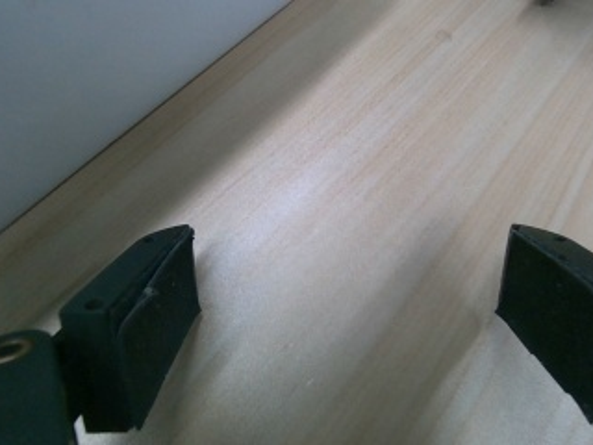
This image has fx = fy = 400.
### what is distance of pixel (410, 193) to the camera
(A) 17.4 cm (B) 5.6 cm (C) 11.9 cm (D) 8.1 cm
C

### what is distance of pixel (592, 203) to the camera
(A) 12.3 cm (B) 26.2 cm
A

### what is distance of pixel (438, 264) to the camera
(A) 16.8 cm (B) 11.1 cm
B

